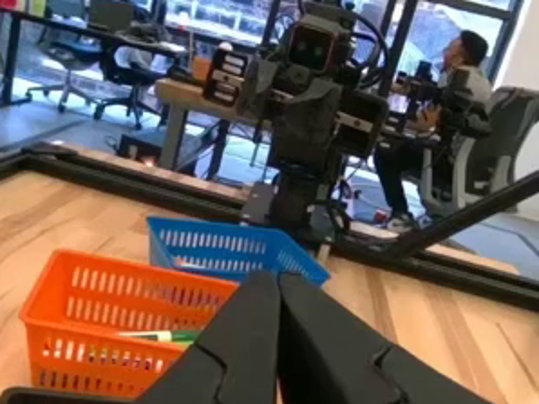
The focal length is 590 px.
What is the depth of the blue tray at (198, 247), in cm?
56.9
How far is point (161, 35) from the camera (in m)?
3.797
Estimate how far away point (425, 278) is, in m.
0.751
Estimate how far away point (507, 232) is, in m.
3.275
